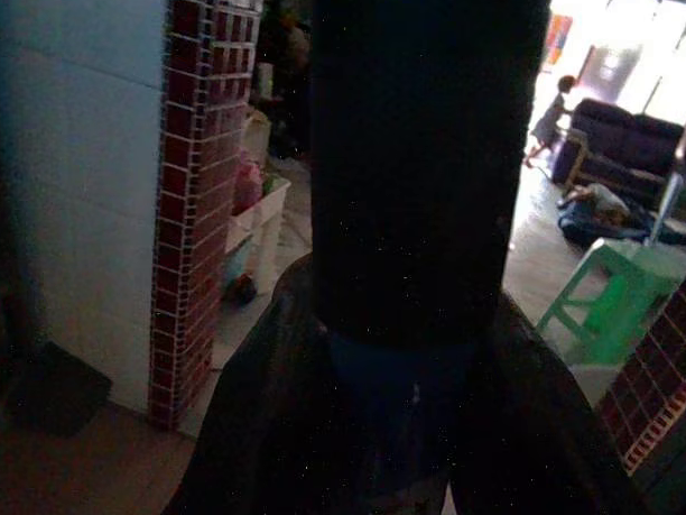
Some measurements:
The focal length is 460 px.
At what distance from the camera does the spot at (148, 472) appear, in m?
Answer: Around 0.868 metres.
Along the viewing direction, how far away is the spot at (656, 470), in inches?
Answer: I'd estimate 28.3 inches.
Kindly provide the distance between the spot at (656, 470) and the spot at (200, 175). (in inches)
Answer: Roughly 33.7 inches.
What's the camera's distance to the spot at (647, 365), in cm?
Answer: It's about 78.1 centimetres away.
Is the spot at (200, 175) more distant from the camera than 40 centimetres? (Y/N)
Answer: Y
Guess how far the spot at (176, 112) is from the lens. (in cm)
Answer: 66.0 centimetres from the camera.
